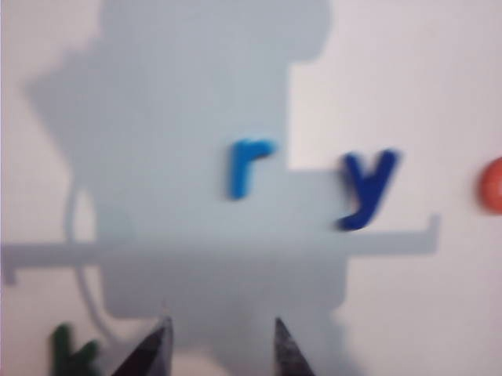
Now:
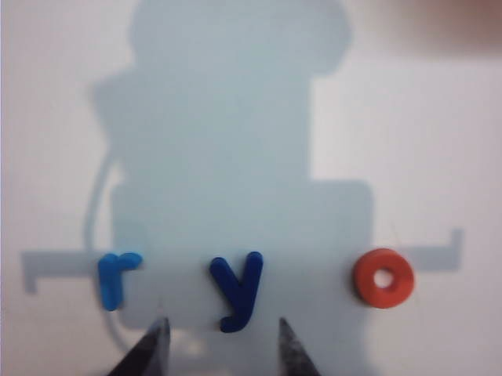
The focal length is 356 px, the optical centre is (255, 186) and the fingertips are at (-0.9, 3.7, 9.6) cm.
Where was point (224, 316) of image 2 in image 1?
[343, 216]
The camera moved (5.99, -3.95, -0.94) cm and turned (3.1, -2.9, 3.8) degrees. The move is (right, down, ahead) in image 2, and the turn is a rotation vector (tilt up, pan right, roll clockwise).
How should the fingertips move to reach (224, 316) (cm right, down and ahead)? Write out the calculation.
Match in image 1: (343, 216)
Lens distortion: small
Corrected for the turn = (343, 216) rotated by (-3.1, 2.9, -3.8) degrees = (365, 229)
Disparity in x = 365 - 224 = 141 px
Pixels from centre = 365 - 255 = 110 px
Depth = (focal length * move right - pixels from centre * move ahead) / disparity = (356 * 5.99 - 110 * (-0.94)) / 141 = (2132.44 - (-103.4)) / 141 = 2235.84 / 141 = 15.9 cm
Right of the camera = (x - centre x) * depth / focal length = (224 - 255) * 15.9 / 356 = -1.4 cm
Down from the camera = (y - centre y) * depth / focal length = (316 - 186) * 15.9 / 356 = 5.8 cm
Offset = (right, down, depth) - fingertips = (-1.4, 5.8, 15.9) - (-0.9, 3.7, 9.6) = (-0.5, 2.1, 6.3) cm
Would closing now pinch that exact spot? no
